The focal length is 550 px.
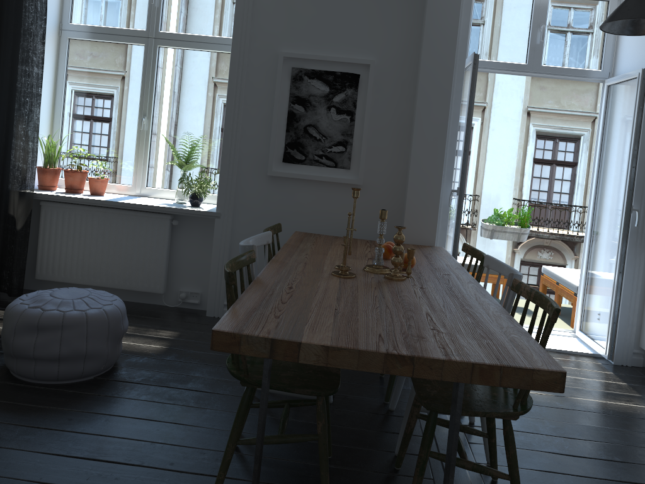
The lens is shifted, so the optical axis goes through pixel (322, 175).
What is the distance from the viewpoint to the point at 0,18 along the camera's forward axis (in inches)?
157

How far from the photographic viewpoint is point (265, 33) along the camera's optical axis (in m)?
4.00

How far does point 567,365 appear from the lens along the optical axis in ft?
12.4

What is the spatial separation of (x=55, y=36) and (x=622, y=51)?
448 cm

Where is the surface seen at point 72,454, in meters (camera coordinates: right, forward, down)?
(-0.97, 2.16, 1.08)

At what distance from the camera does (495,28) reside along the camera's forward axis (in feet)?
86.4

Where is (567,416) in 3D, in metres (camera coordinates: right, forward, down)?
(1.31, 2.96, 1.28)

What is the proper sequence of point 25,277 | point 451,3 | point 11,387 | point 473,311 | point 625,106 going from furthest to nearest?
point 625,106, point 25,277, point 451,3, point 11,387, point 473,311

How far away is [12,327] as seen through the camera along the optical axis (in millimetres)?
2713

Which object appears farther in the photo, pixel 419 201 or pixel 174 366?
pixel 419 201

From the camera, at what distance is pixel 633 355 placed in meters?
3.90

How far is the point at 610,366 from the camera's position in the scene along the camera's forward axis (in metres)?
3.85

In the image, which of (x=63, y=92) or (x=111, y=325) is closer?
(x=111, y=325)

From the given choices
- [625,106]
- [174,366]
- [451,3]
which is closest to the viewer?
[174,366]

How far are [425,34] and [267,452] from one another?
270 cm

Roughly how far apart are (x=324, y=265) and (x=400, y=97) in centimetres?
166

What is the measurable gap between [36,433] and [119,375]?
64 cm

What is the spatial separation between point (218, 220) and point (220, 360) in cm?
110

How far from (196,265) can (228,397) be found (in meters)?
1.56

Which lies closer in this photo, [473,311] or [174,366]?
[473,311]

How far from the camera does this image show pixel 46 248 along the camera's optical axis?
13.7 feet

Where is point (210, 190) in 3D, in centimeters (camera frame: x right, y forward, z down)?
(-92, 455, 12)

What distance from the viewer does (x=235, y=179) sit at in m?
4.02
